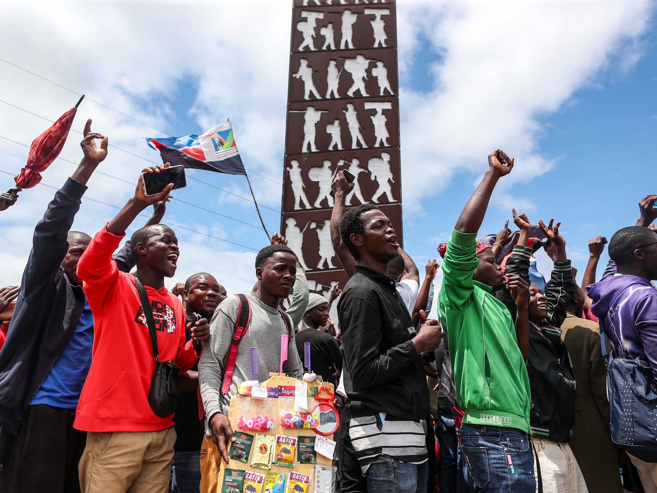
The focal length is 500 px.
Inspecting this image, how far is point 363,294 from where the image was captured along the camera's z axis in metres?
2.71

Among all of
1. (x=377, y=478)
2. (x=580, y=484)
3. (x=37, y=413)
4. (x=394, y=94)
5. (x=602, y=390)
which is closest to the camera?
(x=377, y=478)

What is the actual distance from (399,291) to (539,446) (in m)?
1.55

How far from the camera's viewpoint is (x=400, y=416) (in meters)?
2.57

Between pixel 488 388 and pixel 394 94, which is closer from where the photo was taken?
pixel 488 388

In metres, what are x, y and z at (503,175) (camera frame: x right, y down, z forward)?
(1.02, -0.41, 2.96)

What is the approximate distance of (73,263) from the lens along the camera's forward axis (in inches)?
138

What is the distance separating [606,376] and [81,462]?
3877 mm

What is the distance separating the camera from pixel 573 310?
543 centimetres

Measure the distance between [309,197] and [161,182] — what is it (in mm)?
4980

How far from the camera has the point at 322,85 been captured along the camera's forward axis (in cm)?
825

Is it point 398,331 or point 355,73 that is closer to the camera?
point 398,331

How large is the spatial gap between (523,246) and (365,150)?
4.32 meters

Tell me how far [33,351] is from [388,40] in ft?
23.9

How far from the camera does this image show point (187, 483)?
12.0ft

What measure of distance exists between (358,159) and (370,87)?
1.25m

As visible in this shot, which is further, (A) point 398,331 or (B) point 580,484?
(B) point 580,484

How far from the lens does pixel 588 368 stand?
4.37m

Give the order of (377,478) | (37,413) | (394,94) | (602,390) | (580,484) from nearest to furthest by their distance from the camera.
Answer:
(377,478)
(37,413)
(580,484)
(602,390)
(394,94)

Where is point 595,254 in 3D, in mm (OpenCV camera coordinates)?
(2946, 92, 5630)

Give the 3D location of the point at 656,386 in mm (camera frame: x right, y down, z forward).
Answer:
(2135, 911, 3323)

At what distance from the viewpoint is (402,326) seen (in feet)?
9.18

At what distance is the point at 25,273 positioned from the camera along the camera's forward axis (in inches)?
119
